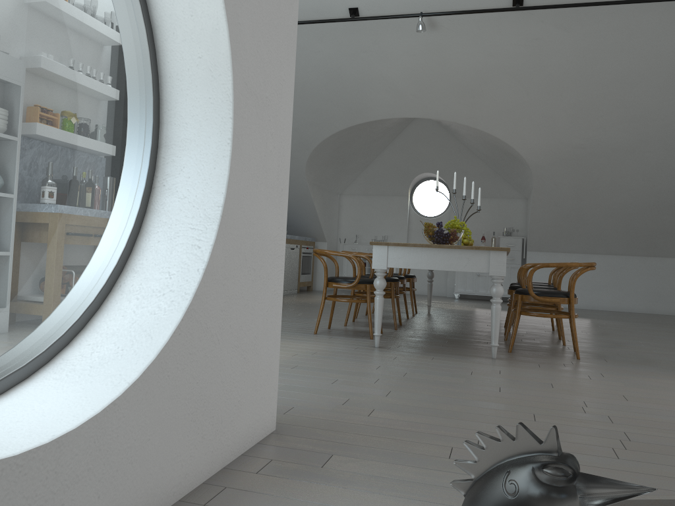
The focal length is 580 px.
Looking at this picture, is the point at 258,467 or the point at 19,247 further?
the point at 19,247

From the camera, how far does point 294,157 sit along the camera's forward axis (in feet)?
30.5

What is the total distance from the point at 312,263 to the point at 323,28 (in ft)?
14.8

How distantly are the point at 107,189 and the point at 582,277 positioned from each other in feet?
99.6

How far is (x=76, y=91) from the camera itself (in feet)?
110

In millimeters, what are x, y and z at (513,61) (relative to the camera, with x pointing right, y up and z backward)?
(2149, 2128, -7148)

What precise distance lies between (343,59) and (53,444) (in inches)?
279

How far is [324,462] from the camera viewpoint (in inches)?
75.8

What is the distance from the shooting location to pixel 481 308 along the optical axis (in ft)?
28.7

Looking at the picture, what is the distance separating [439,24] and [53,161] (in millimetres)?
31870

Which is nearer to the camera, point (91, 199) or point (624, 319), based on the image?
point (624, 319)

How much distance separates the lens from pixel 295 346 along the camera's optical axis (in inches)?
168

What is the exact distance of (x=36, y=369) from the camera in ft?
4.66

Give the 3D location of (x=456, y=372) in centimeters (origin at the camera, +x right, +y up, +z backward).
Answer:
(73, -84, -359)

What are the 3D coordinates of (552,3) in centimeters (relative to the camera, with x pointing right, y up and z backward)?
(238, 258, -649)

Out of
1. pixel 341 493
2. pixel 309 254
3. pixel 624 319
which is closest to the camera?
pixel 341 493

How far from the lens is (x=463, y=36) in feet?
23.1

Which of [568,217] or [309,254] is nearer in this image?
[568,217]

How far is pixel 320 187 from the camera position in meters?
10.4

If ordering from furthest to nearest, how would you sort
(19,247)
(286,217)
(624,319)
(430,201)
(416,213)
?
(430,201) → (19,247) → (416,213) → (624,319) → (286,217)

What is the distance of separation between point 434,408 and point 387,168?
8.42 metres

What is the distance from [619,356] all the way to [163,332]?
13.5 ft

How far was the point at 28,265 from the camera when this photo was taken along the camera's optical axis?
33.1 metres
